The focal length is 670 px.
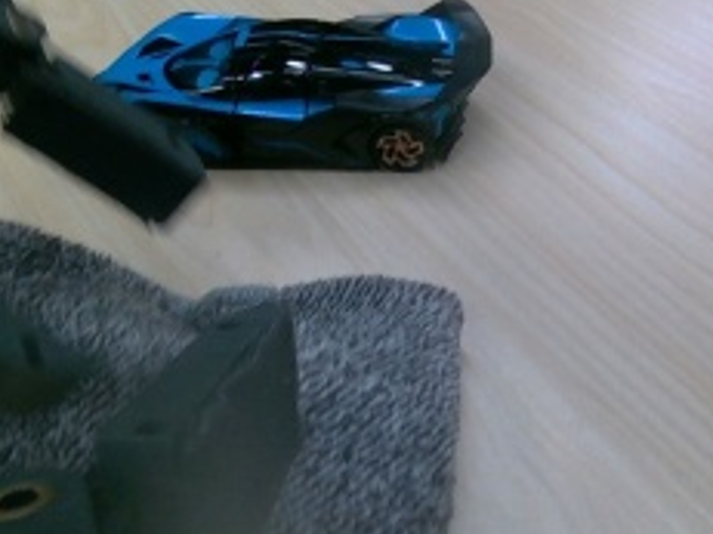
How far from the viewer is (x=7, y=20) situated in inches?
5.99

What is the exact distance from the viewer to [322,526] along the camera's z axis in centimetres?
15.3

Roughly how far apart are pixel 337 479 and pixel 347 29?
6.79 inches

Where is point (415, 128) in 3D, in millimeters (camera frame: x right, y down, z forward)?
(21, -48, 236)

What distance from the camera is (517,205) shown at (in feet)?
0.77

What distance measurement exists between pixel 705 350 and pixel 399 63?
144mm

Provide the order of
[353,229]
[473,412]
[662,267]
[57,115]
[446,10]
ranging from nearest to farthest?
[57,115]
[473,412]
[662,267]
[353,229]
[446,10]

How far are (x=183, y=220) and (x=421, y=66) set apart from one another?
0.326 feet

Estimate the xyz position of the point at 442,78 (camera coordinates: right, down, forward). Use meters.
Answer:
(0.031, -0.067, 0.240)

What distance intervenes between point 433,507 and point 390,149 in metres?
0.13

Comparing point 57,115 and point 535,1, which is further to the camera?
point 535,1

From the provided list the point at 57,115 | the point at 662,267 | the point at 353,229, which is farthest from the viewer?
the point at 353,229

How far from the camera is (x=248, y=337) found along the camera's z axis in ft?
0.28

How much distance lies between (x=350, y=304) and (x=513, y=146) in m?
0.11

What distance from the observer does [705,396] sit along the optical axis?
17.7cm

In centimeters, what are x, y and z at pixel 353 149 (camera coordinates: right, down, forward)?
(0.0, -4.2, 24.6)

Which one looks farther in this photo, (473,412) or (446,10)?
(446,10)

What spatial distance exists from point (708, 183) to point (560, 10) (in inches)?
5.06

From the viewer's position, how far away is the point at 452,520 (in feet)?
0.54

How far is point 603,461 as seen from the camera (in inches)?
6.64

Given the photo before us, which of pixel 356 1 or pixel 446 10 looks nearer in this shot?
pixel 446 10

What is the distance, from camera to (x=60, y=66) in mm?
157

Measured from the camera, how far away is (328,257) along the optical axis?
0.23m
